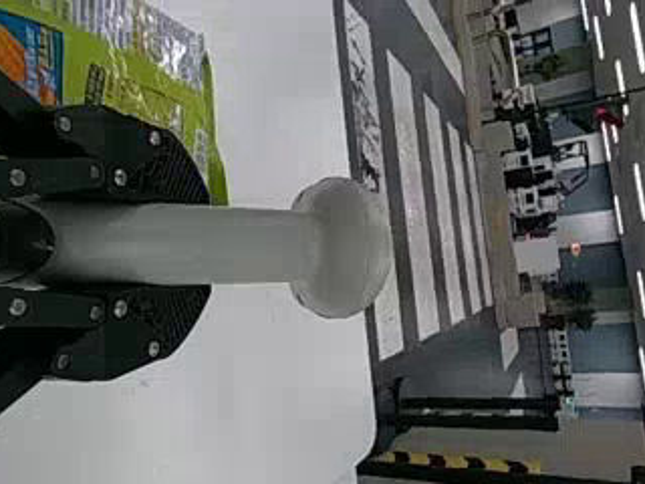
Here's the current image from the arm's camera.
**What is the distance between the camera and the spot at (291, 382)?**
0.47 m.

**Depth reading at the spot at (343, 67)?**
2.59 m.

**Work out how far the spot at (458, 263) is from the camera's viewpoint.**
4.50 m.

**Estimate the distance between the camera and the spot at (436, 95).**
4.65 m.

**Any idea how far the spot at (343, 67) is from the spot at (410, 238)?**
1.32 m.

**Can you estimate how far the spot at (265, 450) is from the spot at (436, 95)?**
4.76 m.

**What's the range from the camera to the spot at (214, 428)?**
0.37 m.

